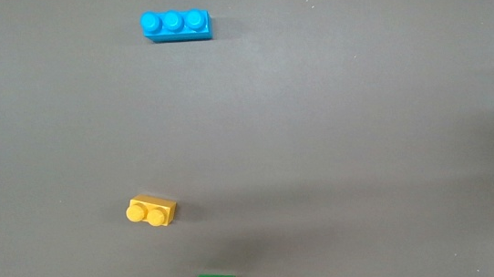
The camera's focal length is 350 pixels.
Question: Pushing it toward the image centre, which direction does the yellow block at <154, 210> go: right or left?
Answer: right

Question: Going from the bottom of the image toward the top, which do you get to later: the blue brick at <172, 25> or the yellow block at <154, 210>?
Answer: the blue brick

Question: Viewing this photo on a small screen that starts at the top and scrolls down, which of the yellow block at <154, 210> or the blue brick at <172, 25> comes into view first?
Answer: the blue brick

